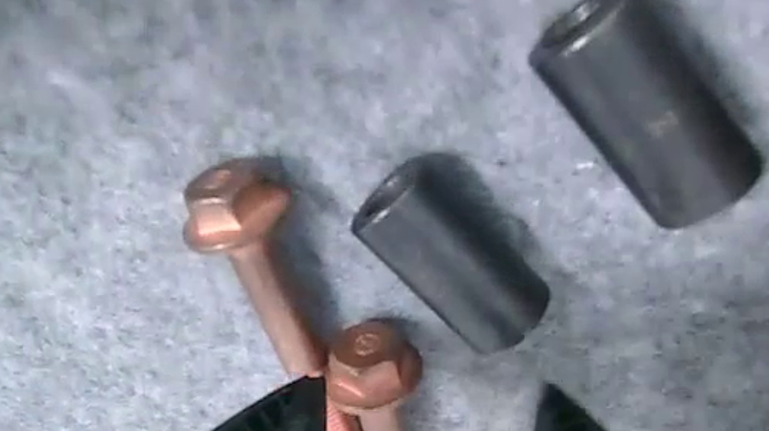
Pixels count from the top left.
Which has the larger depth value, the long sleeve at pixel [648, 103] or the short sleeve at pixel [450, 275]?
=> The short sleeve
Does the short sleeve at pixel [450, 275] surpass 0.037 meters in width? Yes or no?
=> No
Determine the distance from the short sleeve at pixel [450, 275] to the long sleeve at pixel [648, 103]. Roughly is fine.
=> ~0.04 meters
